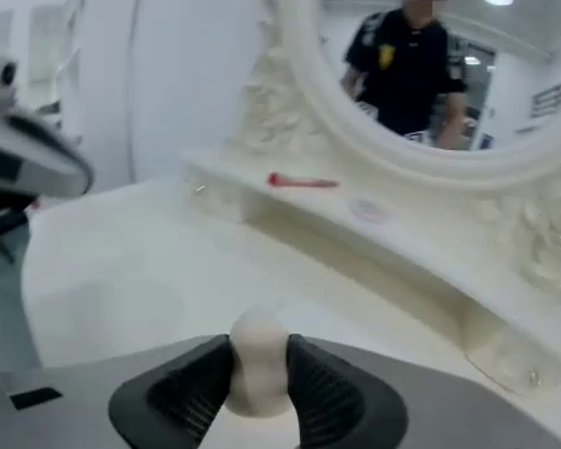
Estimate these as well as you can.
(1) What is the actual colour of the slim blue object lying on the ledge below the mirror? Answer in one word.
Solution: Red
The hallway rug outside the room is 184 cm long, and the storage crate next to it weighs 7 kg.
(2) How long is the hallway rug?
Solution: The hallway rug is 184 cm long.
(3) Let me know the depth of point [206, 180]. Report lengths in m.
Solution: 0.331 m
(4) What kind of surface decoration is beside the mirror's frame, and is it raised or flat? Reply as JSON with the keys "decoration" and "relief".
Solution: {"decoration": "ornate carving", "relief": "raised"}
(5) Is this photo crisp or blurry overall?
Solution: The photo is blurry overall, with soft edges and little fine detail.
